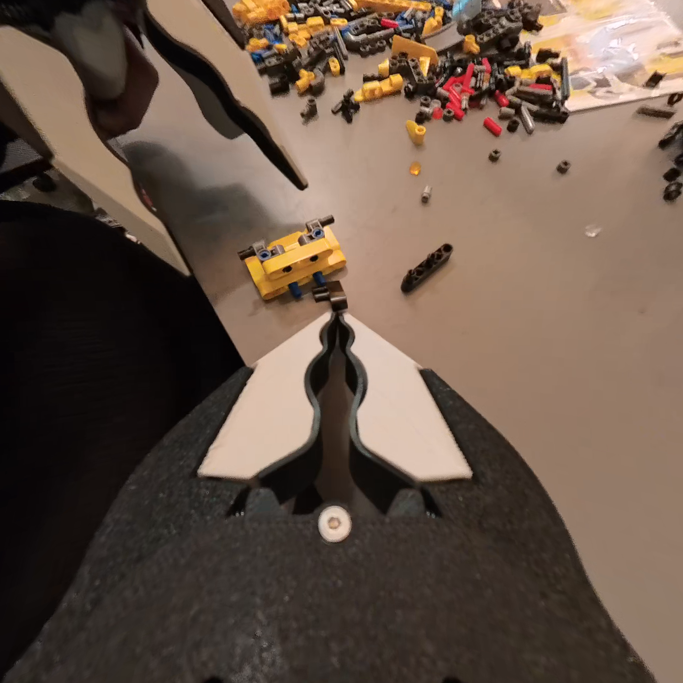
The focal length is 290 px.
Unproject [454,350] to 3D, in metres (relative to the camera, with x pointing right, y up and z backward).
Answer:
(0.063, -0.005, -0.159)

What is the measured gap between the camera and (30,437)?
0.454 feet

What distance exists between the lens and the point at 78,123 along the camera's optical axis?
4.66 inches

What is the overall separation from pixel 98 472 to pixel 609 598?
0.805 ft

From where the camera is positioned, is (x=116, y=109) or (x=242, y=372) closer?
(x=242, y=372)

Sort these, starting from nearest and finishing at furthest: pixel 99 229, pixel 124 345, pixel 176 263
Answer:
pixel 176 263
pixel 124 345
pixel 99 229

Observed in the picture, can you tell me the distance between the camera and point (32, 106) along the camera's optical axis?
11.1 centimetres

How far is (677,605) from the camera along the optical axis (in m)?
0.119

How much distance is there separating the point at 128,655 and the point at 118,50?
0.753 feet

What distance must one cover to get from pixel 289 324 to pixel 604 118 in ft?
0.903

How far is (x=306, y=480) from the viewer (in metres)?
0.073

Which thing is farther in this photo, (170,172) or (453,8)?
(453,8)

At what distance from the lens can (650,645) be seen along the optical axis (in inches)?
4.54

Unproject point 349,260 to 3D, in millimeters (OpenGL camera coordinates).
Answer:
(5, 51, -181)

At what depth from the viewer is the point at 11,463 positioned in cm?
13.2

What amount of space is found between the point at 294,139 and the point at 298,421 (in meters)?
0.225

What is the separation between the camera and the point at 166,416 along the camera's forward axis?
17.2 centimetres
